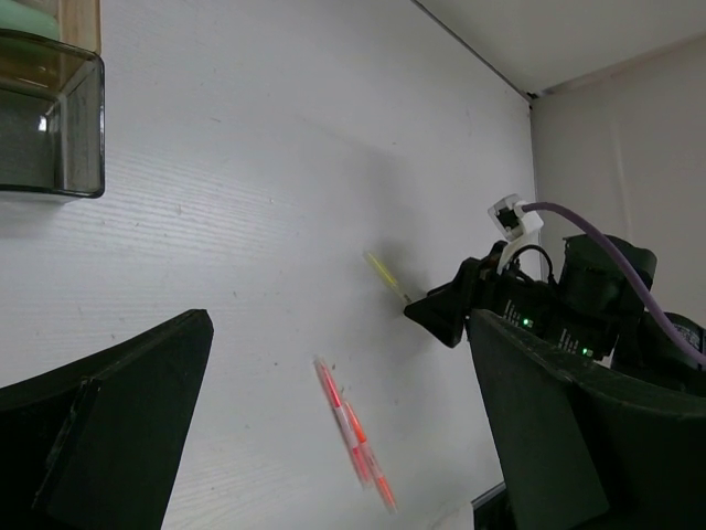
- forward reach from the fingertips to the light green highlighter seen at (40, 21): 19 centimetres
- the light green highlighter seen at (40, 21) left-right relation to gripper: left
